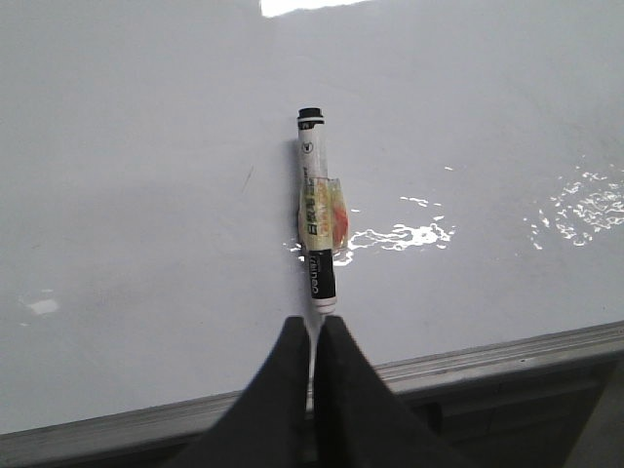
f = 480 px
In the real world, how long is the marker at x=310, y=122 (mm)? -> 116
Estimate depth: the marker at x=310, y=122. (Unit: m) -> 0.264
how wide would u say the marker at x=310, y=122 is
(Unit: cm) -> 1.5
